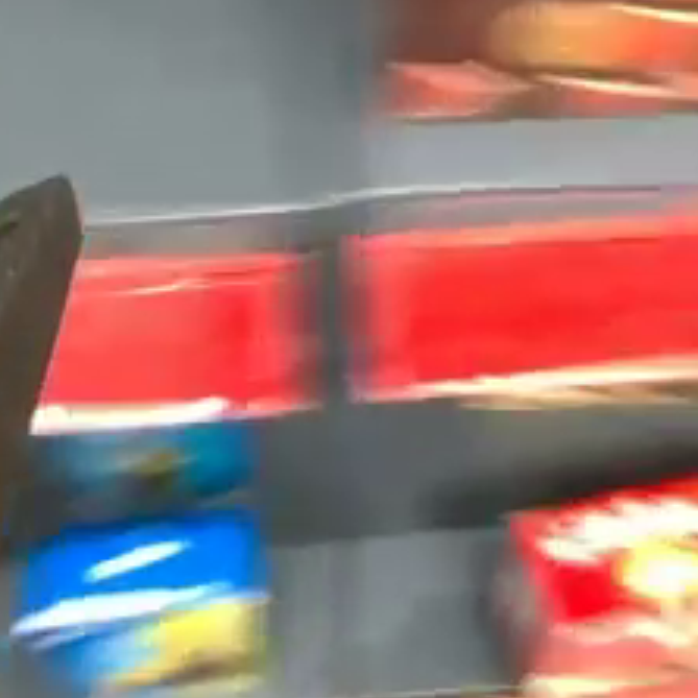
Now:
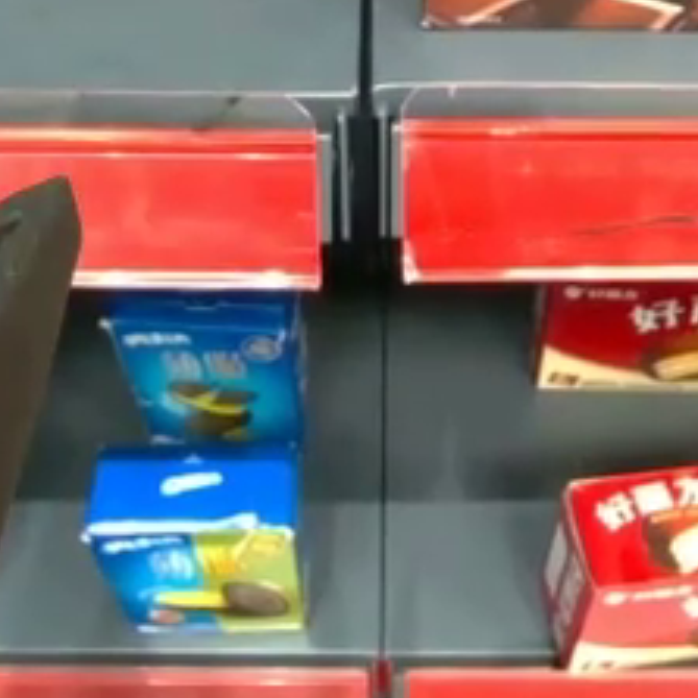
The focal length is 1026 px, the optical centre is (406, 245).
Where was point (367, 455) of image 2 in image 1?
[313, 492]
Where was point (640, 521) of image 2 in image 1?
[601, 555]
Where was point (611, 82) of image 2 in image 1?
[598, 178]
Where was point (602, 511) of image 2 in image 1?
[563, 548]
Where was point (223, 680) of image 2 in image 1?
out of view
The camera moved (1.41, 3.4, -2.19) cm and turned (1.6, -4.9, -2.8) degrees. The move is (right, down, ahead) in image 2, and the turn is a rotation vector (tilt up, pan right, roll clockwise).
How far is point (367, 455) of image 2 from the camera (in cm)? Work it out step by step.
In image 1: (313, 492)
Lens distortion: small
Without the rotation = (313, 492) rotated by (-1.6, 4.9, 2.8) degrees = (388, 519)
Disparity in y = 519 - 455 = 64 px
Pixels from centre = 519 - 245 = 274 px
Depth = (focal length * move down - pixels from centre * move ahead) / disparity = (1026 * 3.4 - 274 * (-2.19)) / 64 = (3488.4 - (-600.06)) / 64 = 4088.46 / 64 = 63.9 cm
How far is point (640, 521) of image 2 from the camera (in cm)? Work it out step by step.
In image 1: (601, 555)
Lens distortion: small
Without the rotation = (601, 555) rotated by (-1.6, 4.9, 2.8) degrees = (679, 605)
Disparity in y = 605 - 521 = 84 px
Pixels from centre = 605 - 245 = 360 px
Depth = (focal length * move down - pixels from centre * move ahead) / disparity = (1026 * 3.4 - 360 * (-2.19)) / 84 = (3488.4 - (-788.4)) / 84 = 4276.8 / 84 = 50.9 cm
